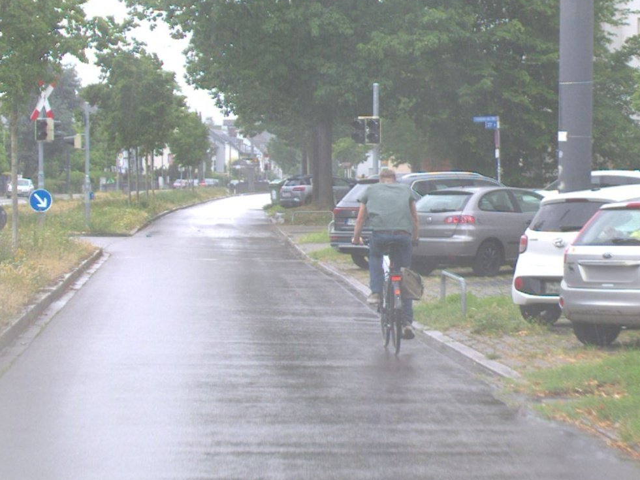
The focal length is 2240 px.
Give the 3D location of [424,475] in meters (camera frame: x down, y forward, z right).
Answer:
(2.10, 20.07, 0.93)

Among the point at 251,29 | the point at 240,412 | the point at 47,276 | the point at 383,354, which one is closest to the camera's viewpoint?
the point at 240,412

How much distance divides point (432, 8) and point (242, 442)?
60818 millimetres

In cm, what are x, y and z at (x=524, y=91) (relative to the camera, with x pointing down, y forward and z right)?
(-505, 7613, 698)

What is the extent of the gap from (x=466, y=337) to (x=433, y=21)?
171ft

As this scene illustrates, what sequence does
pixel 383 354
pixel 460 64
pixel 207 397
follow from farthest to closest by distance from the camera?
pixel 460 64
pixel 383 354
pixel 207 397

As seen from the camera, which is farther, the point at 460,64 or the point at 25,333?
the point at 460,64

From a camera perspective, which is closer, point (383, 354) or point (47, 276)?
point (383, 354)

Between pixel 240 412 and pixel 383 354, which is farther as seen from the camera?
pixel 383 354

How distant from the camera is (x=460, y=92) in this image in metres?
77.2

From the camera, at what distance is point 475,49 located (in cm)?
7652

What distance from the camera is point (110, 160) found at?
209ft

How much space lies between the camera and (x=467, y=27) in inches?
2871

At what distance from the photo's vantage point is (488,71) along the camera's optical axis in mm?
77275

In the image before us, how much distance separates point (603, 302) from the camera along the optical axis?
66.8 ft

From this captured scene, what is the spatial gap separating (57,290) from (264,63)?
5037cm

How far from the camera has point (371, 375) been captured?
17.1m

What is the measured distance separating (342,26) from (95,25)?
133ft

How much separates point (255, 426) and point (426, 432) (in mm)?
6652

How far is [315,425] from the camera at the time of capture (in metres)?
14.0

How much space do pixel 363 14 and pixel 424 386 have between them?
54569mm

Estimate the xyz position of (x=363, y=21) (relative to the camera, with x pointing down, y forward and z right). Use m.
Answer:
(-7.16, 73.87, 1.44)

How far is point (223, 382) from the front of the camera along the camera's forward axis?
16.5 metres
